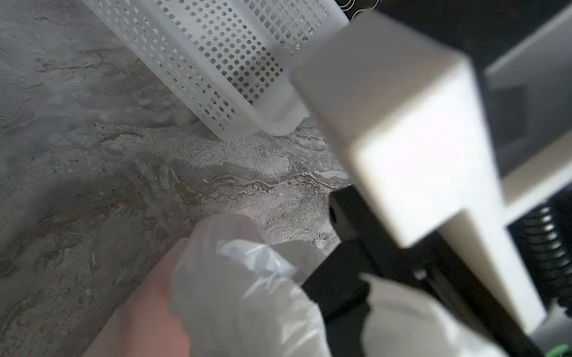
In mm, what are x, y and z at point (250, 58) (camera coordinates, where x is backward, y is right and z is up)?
(-479, -48, 155)

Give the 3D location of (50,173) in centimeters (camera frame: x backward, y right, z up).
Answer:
(-28.7, -19.6, 0.2)

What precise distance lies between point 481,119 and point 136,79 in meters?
0.376

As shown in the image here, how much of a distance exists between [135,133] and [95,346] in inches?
7.29

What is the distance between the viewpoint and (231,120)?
1.127 feet

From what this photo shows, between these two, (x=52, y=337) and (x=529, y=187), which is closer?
(x=529, y=187)

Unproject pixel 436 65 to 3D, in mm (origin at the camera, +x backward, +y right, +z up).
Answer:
(-50, 23, 16)

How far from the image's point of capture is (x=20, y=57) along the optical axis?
30.8 cm

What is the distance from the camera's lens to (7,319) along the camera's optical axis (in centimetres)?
23.6

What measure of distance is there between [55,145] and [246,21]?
31.1 cm

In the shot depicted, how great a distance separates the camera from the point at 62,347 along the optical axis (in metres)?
0.247

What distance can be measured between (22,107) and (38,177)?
0.060 metres

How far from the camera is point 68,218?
281mm

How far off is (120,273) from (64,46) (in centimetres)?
21.0

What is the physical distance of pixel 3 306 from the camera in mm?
238

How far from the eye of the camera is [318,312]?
8.4cm

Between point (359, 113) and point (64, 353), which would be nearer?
point (359, 113)

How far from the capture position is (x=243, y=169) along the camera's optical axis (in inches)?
15.86

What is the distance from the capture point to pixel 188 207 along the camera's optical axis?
1.130 feet

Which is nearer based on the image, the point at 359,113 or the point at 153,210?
the point at 359,113

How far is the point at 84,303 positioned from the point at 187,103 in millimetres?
209

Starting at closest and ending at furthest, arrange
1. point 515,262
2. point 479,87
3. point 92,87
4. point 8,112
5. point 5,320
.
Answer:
1. point 479,87
2. point 515,262
3. point 5,320
4. point 8,112
5. point 92,87

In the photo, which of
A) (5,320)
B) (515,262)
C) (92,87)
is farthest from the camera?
(92,87)
